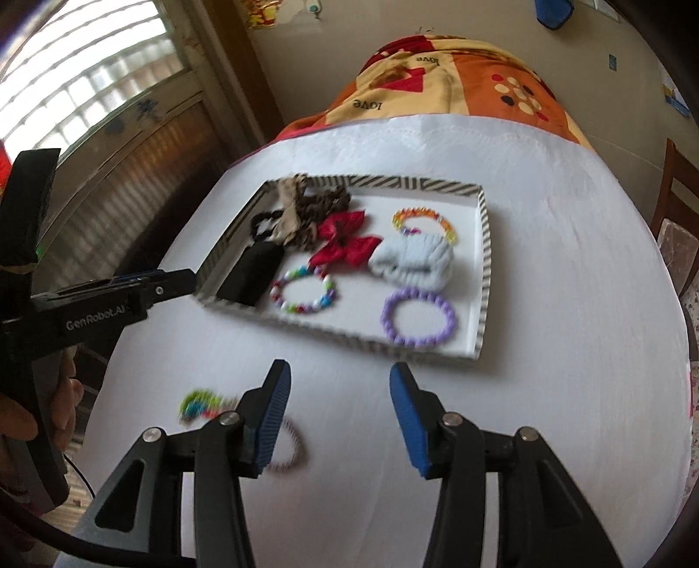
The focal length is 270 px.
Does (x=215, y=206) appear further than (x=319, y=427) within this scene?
Yes

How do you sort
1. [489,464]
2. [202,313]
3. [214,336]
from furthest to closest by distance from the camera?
[202,313]
[214,336]
[489,464]

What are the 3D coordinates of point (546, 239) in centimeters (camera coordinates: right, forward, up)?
(26.1, 25.4, 7.4)

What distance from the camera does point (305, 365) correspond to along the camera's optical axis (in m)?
0.25

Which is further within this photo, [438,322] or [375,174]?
[375,174]

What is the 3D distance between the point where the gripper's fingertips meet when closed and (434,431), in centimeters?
6.8

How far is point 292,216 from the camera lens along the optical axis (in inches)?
12.83

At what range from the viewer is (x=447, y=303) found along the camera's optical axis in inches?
9.38

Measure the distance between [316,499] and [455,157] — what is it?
44.4cm

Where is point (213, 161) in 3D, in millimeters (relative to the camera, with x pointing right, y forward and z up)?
(-333, 599, 369)

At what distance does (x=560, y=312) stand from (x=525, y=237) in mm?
107

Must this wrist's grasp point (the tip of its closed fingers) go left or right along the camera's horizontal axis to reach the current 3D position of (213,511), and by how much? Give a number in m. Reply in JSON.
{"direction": "left", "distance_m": 0.029}

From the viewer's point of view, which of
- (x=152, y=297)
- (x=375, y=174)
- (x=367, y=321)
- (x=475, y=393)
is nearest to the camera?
(x=152, y=297)

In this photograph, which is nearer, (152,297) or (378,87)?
(152,297)

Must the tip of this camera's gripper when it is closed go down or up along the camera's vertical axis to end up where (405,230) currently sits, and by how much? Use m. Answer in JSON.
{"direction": "up", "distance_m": 0.118}

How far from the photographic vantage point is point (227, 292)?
28.1 cm

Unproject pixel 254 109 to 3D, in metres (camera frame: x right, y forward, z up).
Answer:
(-0.250, 0.632, 0.569)

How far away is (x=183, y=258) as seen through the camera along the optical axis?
1.320 feet

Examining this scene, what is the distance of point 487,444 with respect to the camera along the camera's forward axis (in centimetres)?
6.2

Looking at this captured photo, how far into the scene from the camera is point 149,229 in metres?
0.47

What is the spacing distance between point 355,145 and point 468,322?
33.1 cm

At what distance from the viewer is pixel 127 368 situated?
305mm

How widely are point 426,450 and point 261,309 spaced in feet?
0.85

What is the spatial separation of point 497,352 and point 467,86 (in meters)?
0.50

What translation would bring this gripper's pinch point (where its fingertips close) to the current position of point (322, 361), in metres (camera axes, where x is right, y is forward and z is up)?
(-0.015, 0.117, -0.023)

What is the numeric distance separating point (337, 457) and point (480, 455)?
171 millimetres

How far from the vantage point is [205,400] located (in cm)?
24.2
